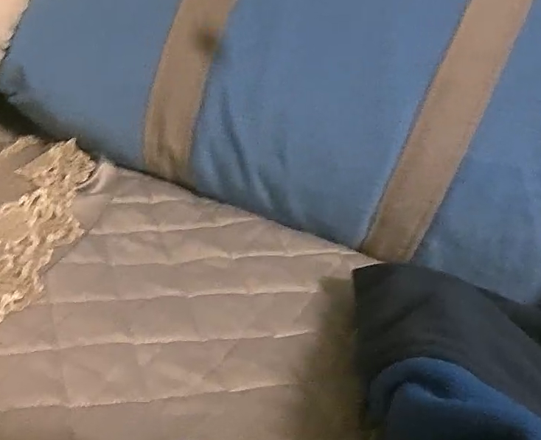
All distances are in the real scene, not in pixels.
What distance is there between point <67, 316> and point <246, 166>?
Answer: approx. 17cm
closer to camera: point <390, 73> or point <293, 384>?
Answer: point <293, 384>
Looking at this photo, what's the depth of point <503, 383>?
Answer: approx. 23cm
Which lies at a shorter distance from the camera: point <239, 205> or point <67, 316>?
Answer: point <67, 316>
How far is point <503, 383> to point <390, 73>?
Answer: approx. 22cm
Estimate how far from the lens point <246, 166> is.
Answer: approx. 40cm
